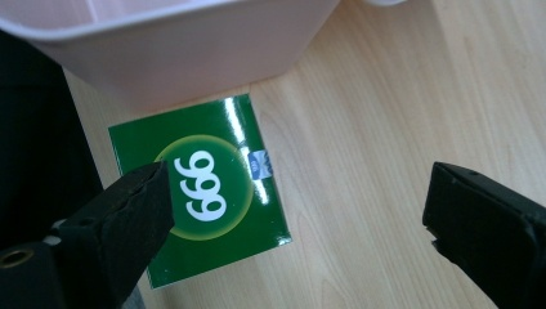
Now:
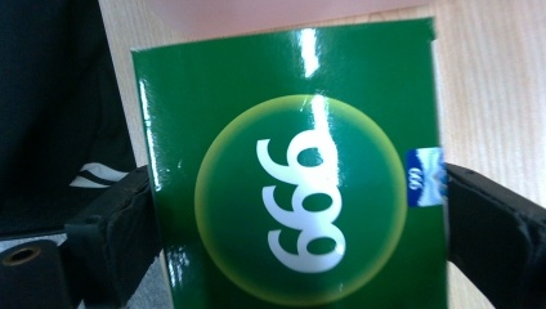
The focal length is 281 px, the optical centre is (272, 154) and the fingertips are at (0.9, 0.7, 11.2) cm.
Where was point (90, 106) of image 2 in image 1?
[61, 169]
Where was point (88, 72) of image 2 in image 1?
[59, 144]
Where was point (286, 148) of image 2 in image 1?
[188, 161]
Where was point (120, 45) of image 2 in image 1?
[89, 123]
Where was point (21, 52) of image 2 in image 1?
[14, 136]
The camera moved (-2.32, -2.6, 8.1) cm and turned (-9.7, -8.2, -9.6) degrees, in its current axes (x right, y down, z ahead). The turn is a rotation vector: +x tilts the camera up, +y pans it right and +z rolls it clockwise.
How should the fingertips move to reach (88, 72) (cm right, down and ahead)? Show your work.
Same point in image 1: (59, 144)
Lens distortion: small
With the camera's turn undone = (59, 144) rotated by (9.7, 8.2, 9.6) degrees = (119, 68)
Shift in x = 119 - 88 = 31 px
Pixels from centre = 119 - 272 = -153 px
Depth = (focal length * move right - pixels from centre * move ahead) / shift = (281 * (-2.32) - (-153) * 8.1) / 31 = (-651.92 - (-1239.3)) / 31 = 587.38 / 31 = 18.9 cm
Right of the camera ~ -12.5 cm
Down from the camera ~ -5.6 cm
From the fingertips = (right, down, depth) - fingertips = (-12.5, -5.6, 18.9) - (0.9, 0.7, 11.2) = (-13.4, -6.3, 7.7) cm
Is that point where the fingertips would close? no
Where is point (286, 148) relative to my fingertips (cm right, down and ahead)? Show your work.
Same point in image 1: (188, 161)
Lens distortion: small
With the camera's turn undone = (188, 161) rotated by (9.7, 8.2, 9.6) degrees = (233, 103)
Shift in x = 233 - 286 = -53 px
Pixels from centre = 233 - 272 = -39 px
Depth = (focal length * move right - pixels from centre * move ahead) / shift = (281 * (-2.32) - (-39) * 8.1) / (-53) = (-651.92 - (-315.9)) / (-53) = -336.02 / (-53) = 6.3 cm
Right of the camera = (x - centre x) * depth / focal length = (286 - 272) * 6.3 / 281 = 0.3 cm
Down from the camera = (y - centre y) * depth / focal length = (148 - 154) * 6.3 / 281 = -0.1 cm
From the fingertips = (right, down, depth) - fingertips = (0.3, -0.1, 6.3) - (0.9, 0.7, 11.2) = (-0.6, -0.8, -4.9) cm
Is that point where the fingertips would close? no
